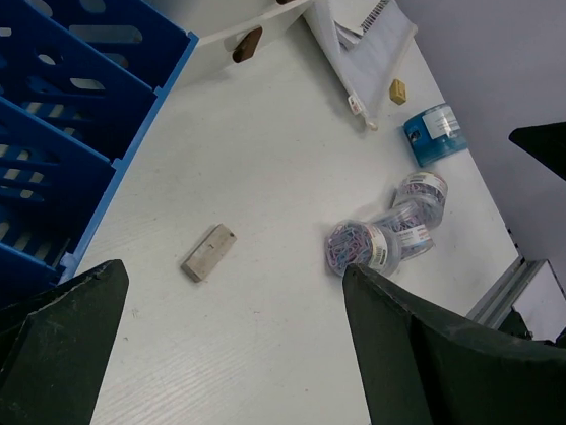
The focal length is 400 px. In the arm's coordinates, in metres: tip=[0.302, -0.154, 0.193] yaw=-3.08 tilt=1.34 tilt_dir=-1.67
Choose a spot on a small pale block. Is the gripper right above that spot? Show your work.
Small pale block: pixel (208, 253)
Spot straight below the gripper: (105, 330)
Offset right in the image ≈ 0.073 m
Offset up in the image ≈ 0.068 m
Image right, in the arm's axes = (cos(yaw), sin(yaw)) = (cos(-3.08), sin(-3.08)) = (-0.998, -0.062)
Image up, in the arm's axes = (-sin(yaw), cos(yaw)) = (0.062, -0.998)
Move = offset right · image right + offset up · image up = 0.073 · (-0.998, -0.062) + 0.068 · (0.062, -0.998) = (-0.069, -0.072) m
New position = tip + move = (0.302, -0.154) + (-0.069, -0.072) = (0.233, -0.226) m
Distance to move = √((-0.069)² + (-0.072)²) = 0.100 m
Lined up (within 0.02 m)? 0.100 ≥ 0.02, so no
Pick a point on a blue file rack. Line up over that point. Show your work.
Blue file rack: pixel (21, 132)
Spot straight below the gripper: (105, 330)
Offset right in the image ≈ -0.079 m
Offset up in the image ≈ 0.068 m
Image right, in the arm's axes = (cos(yaw), sin(yaw)) = (cos(-3.08), sin(-3.08)) = (-0.998, -0.062)
Image up, in the arm's axes = (-sin(yaw), cos(yaw)) = (0.062, -0.998)
Move = offset right · image right + offset up · image up = -0.079 · (-0.998, -0.062) + 0.068 · (0.062, -0.998) = (0.083, -0.063) m
New position = tip + move = (0.302, -0.154) + (0.083, -0.063) = (0.385, -0.217) m
Distance to move = √(0.083² + (-0.063)²) = 0.104 m
Lined up already (within 0.02 m)? 0.104 ≥ 0.02, so no
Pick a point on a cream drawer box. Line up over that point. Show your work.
Cream drawer box: pixel (235, 20)
Spot straight below the gripper: (105, 330)
Offset right in the image ≈ 0.043 m
Offset up in the image ≈ 0.238 m
Image right, in the arm's axes = (cos(yaw), sin(yaw)) = (cos(-3.08), sin(-3.08)) = (-0.998, -0.062)
Image up, in the arm's axes = (-sin(yaw), cos(yaw)) = (0.062, -0.998)
Move = offset right · image right + offset up · image up = 0.043 · (-0.998, -0.062) + 0.238 · (0.062, -0.998) = (-0.028, -0.240) m
New position = tip + move = (0.302, -0.154) + (-0.028, -0.240) = (0.274, -0.394) m
Distance to move = √((-0.028)² + (-0.240)²) = 0.242 m
Lined up already (within 0.02 m)? 0.242 ≥ 0.02, so no
